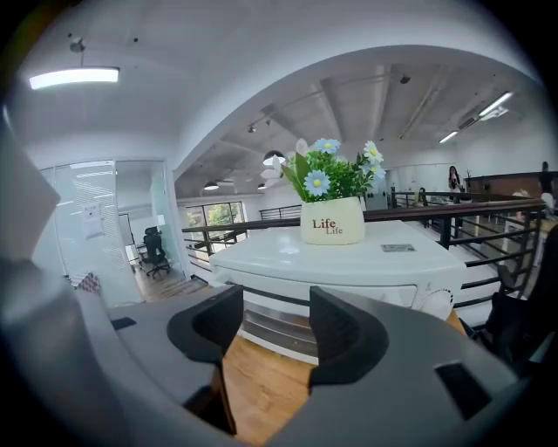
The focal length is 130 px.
**What depth does the camera see the surface at (345,280) at?**
Roughly 138 millimetres.

**Now find how far the surface at (328,256) is from the oven at pixel (349,266).**
Roughly 40 millimetres.

**So how far away from us is the oven at pixel (349,266) in this picture?**
Roughly 148 millimetres.

**Which of the surface at (185,248) or the surface at (353,182) is the shorter distance from the camera?**
The surface at (353,182).

**How far does the surface at (248,264) lie from the point of view of this shot?**
Roughly 208 millimetres.

**How far does the surface at (328,256) lie from the point of view of this shot?**
Roughly 185 millimetres.

